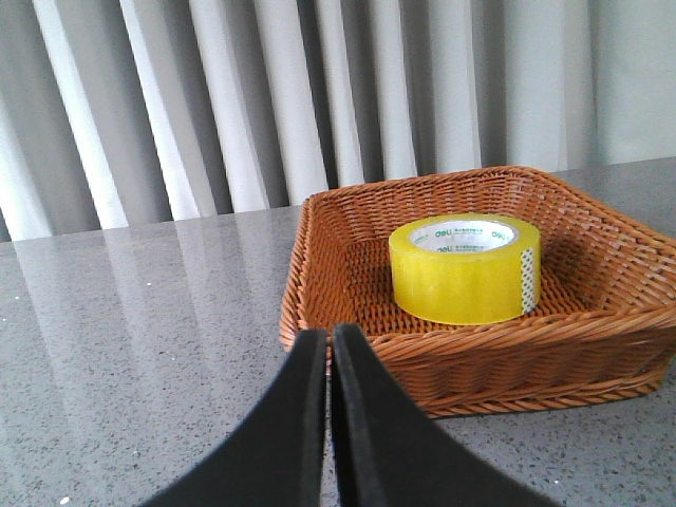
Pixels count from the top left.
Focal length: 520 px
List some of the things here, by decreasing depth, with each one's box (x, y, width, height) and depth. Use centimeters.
1. white curtain: [0, 0, 676, 241]; 74.5 cm
2. yellow tape roll: [389, 213, 152, 111]; 34.7 cm
3. brown wicker basket: [280, 166, 396, 250]; 25.2 cm

